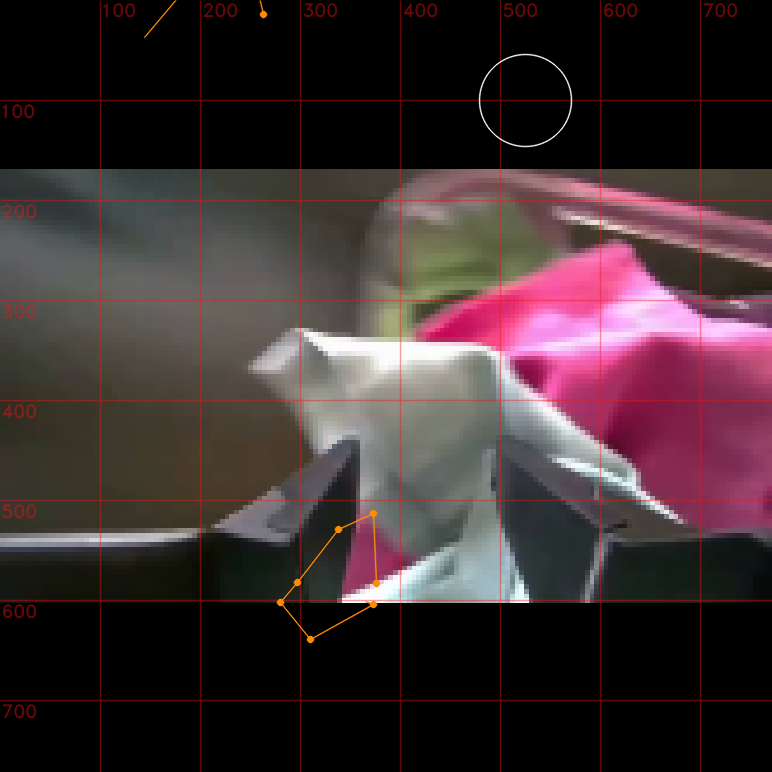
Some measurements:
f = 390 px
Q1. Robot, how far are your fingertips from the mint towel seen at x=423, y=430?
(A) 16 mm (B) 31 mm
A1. (A)

